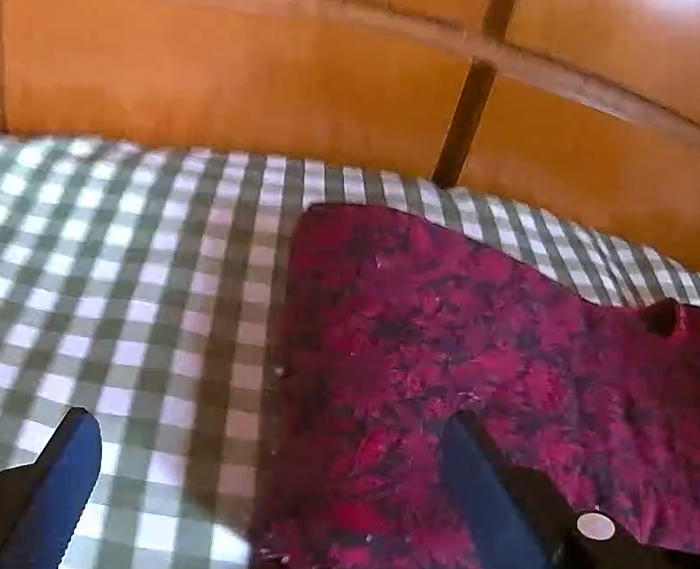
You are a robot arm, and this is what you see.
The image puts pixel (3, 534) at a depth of 6.1 cm.
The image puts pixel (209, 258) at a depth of 29.4 cm.
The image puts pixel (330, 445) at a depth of 17.2 cm.
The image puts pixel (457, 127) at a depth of 40.7 cm.
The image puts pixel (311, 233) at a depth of 24.2 cm.
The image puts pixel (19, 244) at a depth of 26.2 cm.
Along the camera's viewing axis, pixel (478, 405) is 19.5 cm out.
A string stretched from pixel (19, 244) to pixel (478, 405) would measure 24.9 cm.
